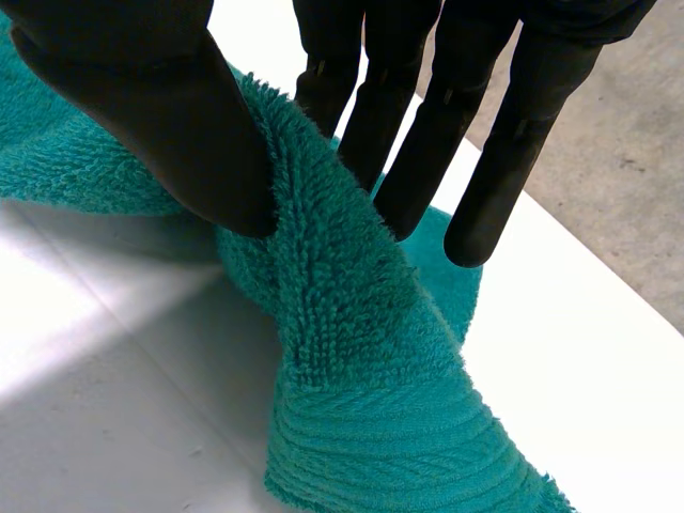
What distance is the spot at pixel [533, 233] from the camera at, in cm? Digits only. 48
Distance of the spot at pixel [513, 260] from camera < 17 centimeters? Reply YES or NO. NO
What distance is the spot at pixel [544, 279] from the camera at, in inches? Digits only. 16
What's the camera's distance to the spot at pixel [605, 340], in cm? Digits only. 38
